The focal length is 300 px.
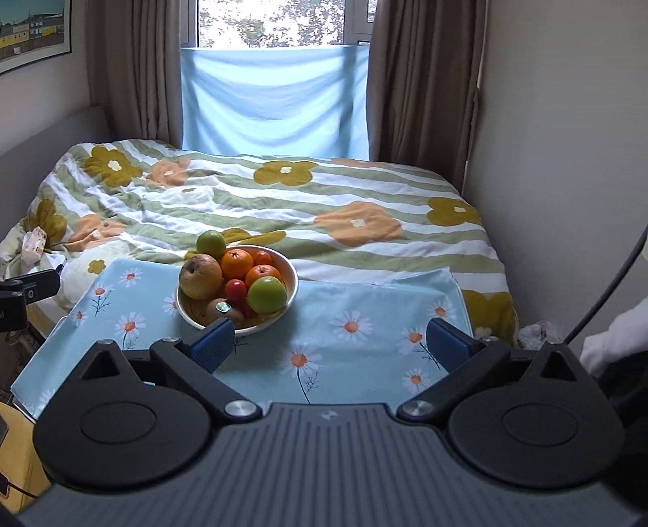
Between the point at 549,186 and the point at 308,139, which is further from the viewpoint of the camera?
the point at 308,139

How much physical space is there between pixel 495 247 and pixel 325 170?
0.815 meters

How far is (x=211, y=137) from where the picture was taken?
1672 mm

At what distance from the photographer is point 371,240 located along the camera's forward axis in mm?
934

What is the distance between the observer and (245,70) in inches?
56.77

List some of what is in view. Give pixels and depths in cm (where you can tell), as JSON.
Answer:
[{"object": "bowl", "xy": [291, 279], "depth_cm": 48.9}, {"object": "kiwi", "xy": [222, 310]}]

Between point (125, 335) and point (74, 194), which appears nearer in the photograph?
point (125, 335)

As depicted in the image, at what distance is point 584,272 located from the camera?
604mm

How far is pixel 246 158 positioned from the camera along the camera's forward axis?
1.390m

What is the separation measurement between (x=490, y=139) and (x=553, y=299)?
789 mm

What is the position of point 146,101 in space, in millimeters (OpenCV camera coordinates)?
(-1046, -852, 1359)

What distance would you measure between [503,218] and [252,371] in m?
1.124

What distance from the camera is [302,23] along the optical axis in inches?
51.73

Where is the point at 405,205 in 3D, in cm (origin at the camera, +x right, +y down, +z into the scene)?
(29.9, -16.9, 113.3)

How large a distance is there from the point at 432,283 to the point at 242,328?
1.111ft

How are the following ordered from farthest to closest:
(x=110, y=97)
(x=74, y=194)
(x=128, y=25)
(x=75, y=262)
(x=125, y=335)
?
(x=110, y=97) > (x=128, y=25) > (x=74, y=194) > (x=75, y=262) > (x=125, y=335)

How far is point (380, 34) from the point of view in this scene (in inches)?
45.83

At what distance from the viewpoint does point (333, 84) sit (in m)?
1.487
